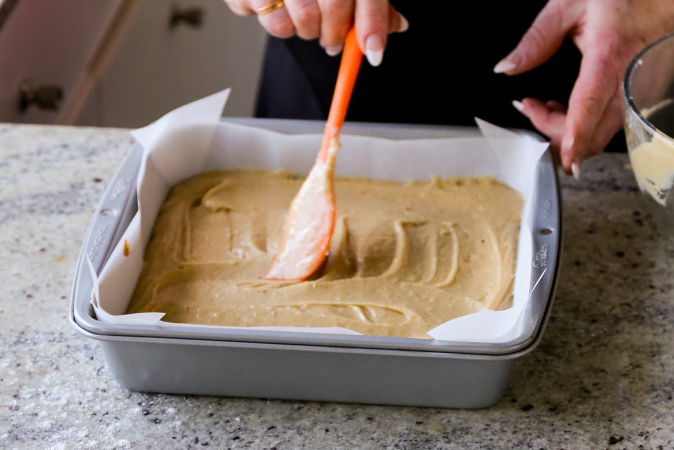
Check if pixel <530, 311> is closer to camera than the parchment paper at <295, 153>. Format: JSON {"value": true}
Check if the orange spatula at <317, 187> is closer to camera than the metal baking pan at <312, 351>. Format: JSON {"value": false}
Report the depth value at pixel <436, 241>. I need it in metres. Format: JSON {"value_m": 0.757}
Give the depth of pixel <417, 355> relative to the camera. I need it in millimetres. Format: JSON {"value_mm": 624}
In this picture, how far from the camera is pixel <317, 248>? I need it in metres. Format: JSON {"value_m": 0.733}
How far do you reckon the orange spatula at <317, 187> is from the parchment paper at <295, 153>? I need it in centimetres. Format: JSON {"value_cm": 7.0}
